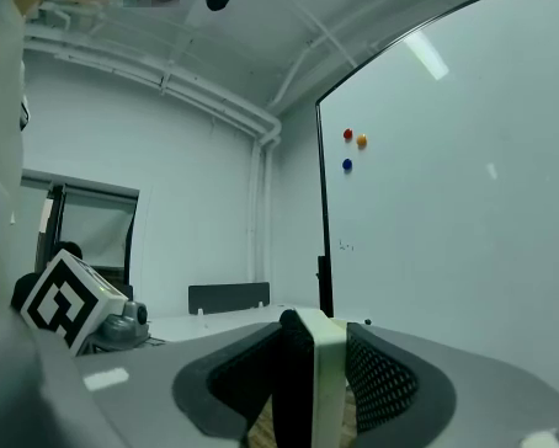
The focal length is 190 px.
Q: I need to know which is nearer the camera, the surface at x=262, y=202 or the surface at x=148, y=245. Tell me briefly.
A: It's the surface at x=148, y=245.
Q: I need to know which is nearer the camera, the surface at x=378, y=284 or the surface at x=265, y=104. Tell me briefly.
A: It's the surface at x=378, y=284.
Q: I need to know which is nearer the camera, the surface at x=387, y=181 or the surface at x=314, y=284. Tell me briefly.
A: It's the surface at x=387, y=181.
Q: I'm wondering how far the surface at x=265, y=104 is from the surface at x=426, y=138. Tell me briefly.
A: Close to 2.54 m.
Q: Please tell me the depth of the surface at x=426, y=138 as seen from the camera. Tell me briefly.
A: Estimated at 0.28 m.
